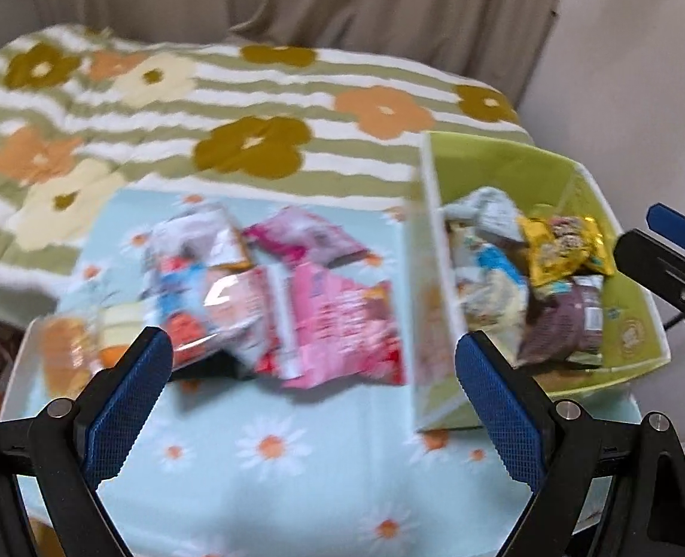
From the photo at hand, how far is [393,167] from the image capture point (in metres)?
0.837

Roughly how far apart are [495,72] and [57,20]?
1936 millimetres

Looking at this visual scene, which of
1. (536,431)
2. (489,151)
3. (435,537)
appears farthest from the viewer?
(489,151)

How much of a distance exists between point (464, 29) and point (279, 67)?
77.0 cm

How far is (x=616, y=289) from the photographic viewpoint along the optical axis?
34.1 centimetres

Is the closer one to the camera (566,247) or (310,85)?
(566,247)

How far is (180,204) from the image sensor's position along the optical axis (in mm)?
445

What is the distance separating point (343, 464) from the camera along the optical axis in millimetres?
305

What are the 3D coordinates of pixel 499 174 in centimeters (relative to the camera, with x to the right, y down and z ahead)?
(21.1, -13.1, 44.3)

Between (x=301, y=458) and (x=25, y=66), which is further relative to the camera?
(x=25, y=66)

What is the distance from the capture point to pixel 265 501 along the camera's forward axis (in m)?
0.274

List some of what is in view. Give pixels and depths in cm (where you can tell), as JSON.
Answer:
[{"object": "table", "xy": [291, 492], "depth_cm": 28.3}, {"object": "green box", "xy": [632, 308]}]

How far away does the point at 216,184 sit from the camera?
0.703 meters

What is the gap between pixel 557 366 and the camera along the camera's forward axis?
13.89 inches

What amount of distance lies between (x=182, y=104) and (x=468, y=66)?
117.3 cm

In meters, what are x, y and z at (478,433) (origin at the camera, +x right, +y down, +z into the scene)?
(0.138, 0.160, 0.334)

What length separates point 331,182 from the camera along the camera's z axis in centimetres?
77.4

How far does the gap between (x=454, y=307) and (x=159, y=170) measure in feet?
2.239
